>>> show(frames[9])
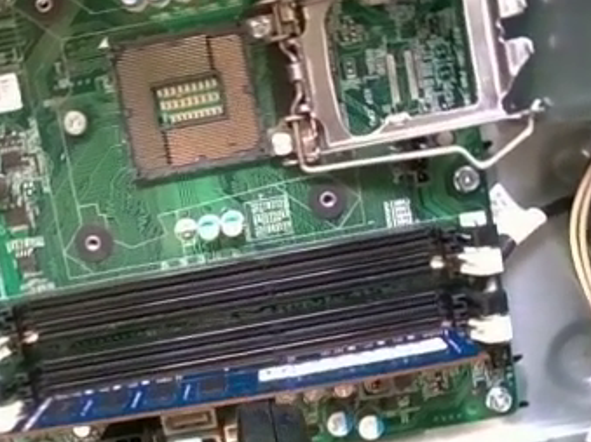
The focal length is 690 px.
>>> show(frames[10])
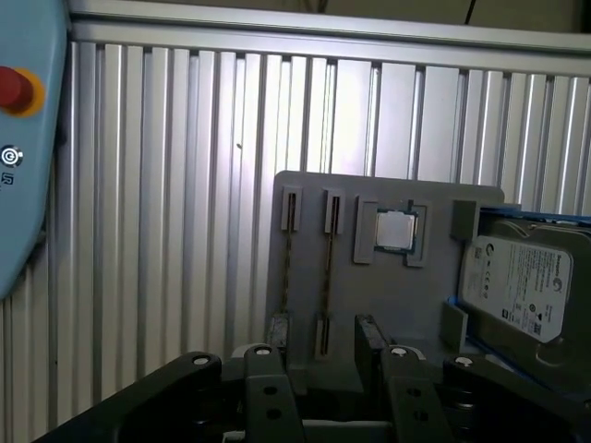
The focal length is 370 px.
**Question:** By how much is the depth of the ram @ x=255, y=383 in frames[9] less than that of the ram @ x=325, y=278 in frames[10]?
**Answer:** 12.9 centimeters

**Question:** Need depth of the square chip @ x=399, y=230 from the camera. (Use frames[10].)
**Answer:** 31.6 centimeters

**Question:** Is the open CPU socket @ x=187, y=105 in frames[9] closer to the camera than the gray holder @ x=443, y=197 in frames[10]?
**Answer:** yes

